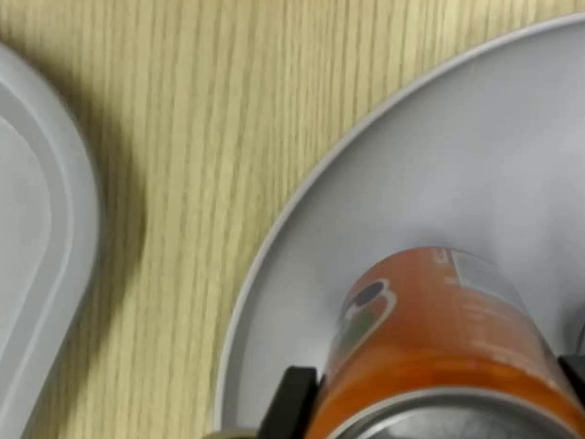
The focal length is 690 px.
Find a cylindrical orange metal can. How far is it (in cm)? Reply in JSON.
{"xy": [454, 436], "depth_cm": 12.6}
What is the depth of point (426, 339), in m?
0.136
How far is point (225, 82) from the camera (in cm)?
21.9
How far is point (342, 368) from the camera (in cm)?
14.4
